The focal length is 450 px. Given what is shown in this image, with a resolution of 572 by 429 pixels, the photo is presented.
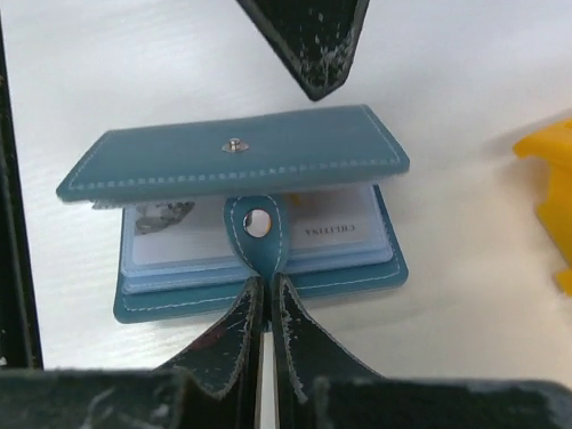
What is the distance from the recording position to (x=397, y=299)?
0.589ft

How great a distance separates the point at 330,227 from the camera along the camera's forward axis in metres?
0.166

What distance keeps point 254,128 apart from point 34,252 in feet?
0.353

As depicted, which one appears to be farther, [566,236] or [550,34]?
[550,34]

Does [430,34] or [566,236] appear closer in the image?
[566,236]

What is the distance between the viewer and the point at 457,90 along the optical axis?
20.7cm

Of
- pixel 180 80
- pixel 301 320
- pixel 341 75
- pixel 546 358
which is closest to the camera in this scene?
pixel 301 320

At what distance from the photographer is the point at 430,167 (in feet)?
0.644

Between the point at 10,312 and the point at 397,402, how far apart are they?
19.0cm

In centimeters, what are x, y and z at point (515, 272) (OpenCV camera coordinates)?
(9.4, 2.4, 18.3)

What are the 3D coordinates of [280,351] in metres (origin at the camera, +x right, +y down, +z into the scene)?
(-0.001, 0.028, 0.089)

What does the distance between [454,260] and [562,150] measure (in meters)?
0.058

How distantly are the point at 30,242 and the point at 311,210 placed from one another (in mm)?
119

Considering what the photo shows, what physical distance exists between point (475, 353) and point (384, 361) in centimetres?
3.6

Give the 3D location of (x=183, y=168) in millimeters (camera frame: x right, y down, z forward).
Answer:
(-30, -14, 131)

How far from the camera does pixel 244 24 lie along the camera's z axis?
217 mm

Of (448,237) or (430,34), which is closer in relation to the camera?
(448,237)

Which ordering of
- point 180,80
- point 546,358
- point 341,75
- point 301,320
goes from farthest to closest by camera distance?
point 180,80
point 546,358
point 341,75
point 301,320

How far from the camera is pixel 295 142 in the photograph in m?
0.147

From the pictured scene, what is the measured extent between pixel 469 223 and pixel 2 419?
18.6 cm

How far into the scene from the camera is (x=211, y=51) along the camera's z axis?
0.213 m

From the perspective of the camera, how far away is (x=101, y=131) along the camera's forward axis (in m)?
0.201

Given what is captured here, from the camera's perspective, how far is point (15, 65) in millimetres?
211
